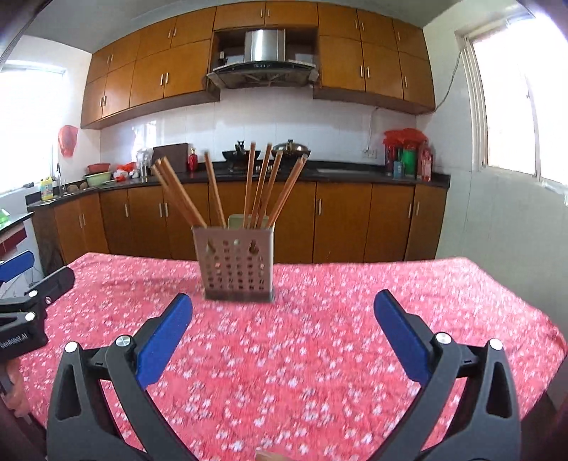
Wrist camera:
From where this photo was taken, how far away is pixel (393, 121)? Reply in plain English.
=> From where the picture was taken, pixel (393, 121) is about 6.0 ft away.
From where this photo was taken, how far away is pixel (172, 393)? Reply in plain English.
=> From where the picture was taken, pixel (172, 393) is about 0.6 ft away.
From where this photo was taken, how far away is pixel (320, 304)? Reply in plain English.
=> From where the picture was taken, pixel (320, 304) is about 1.2 ft away.
